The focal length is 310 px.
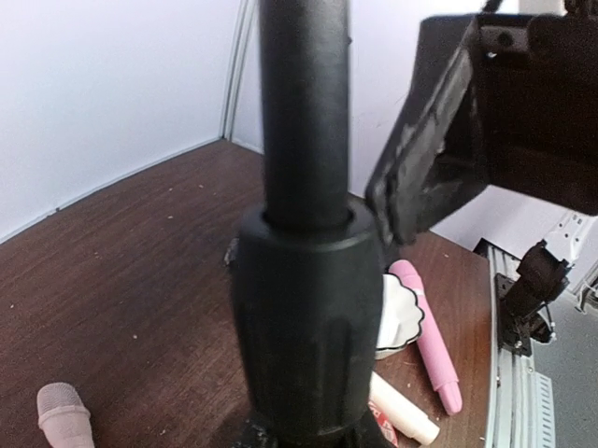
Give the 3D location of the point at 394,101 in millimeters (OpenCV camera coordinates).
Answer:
(185, -279, 607)

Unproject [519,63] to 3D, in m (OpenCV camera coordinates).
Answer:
(0.074, -0.059, 0.081)

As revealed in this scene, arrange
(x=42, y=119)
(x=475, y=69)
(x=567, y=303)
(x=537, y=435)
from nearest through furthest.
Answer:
(x=475, y=69), (x=537, y=435), (x=42, y=119), (x=567, y=303)

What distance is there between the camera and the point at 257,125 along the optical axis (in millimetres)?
785

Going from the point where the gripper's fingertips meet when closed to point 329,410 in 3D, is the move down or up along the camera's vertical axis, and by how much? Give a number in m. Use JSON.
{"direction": "up", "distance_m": 0.019}

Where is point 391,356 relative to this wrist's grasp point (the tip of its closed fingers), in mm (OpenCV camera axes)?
(103, 99, 267)

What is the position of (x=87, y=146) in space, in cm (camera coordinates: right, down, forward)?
(-38.9, -15.5, 45.0)

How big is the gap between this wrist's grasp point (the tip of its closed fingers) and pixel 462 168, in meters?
0.095

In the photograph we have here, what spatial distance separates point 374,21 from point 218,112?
444mm

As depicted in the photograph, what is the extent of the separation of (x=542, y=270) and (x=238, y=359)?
1.469 ft

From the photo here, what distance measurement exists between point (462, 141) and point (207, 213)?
18.15 inches

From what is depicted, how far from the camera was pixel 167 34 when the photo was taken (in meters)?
0.487

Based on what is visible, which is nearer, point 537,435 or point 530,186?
point 530,186

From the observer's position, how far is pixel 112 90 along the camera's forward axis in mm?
445

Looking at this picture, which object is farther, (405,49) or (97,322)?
(405,49)

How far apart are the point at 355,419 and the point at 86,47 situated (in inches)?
22.60

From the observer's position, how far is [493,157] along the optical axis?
10.8 cm

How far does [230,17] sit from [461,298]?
771 millimetres

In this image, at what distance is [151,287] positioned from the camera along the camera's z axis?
0.358 metres

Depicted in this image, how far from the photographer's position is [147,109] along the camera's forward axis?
1.776 ft

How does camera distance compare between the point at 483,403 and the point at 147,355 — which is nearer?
the point at 147,355

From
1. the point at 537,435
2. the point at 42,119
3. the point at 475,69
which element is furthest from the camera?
the point at 42,119

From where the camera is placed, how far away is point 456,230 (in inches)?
26.54

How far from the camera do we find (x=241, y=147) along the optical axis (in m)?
0.745

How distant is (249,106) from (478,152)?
75.8 cm

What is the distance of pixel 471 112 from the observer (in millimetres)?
91

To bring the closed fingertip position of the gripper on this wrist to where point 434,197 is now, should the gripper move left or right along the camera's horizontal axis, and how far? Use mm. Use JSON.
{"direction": "right", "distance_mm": 37}
